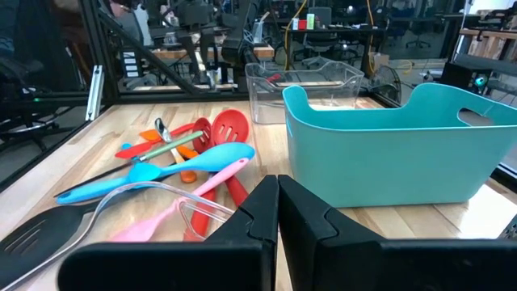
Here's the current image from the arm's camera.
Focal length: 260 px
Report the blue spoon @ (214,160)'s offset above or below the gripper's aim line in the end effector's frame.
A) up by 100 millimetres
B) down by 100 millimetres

B)

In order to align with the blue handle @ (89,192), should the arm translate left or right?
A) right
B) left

B)

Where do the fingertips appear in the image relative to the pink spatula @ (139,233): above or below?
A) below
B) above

B)

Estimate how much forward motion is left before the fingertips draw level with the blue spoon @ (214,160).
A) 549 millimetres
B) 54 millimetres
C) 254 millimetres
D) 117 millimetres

C)

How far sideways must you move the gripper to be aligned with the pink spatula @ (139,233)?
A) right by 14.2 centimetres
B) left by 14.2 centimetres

B)

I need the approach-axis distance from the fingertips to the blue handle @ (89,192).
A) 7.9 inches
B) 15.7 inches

A)

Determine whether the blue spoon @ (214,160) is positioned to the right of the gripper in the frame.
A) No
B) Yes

A)

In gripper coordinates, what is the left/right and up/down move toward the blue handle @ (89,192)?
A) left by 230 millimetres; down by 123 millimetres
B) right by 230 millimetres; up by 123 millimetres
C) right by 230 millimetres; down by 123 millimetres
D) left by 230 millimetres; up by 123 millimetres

A)

